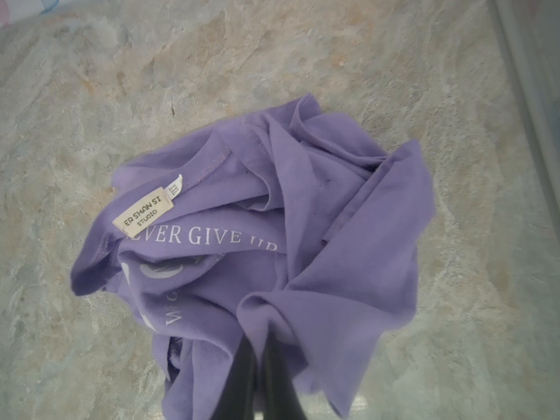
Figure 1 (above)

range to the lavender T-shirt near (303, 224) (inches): 6.0
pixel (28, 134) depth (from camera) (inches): 10.1
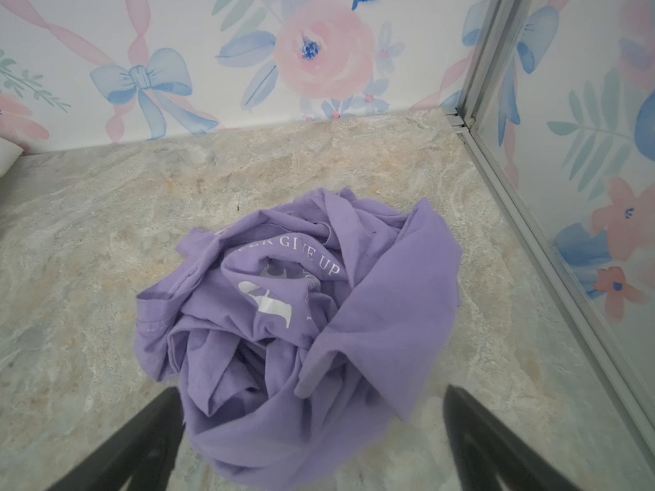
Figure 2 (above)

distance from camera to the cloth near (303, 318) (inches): 7.4
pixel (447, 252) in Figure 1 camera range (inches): 8.3
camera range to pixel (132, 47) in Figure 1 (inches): 10.0
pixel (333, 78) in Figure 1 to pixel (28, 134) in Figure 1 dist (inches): 14.1
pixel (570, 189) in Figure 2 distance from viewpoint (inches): 12.7
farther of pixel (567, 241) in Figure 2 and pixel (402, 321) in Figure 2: pixel (567, 241) in Figure 2
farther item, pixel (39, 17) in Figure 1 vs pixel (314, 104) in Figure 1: pixel (39, 17) in Figure 1
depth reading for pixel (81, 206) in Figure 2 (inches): 14.0
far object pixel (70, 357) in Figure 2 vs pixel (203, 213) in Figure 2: pixel (203, 213) in Figure 2
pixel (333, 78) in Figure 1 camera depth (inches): 9.1
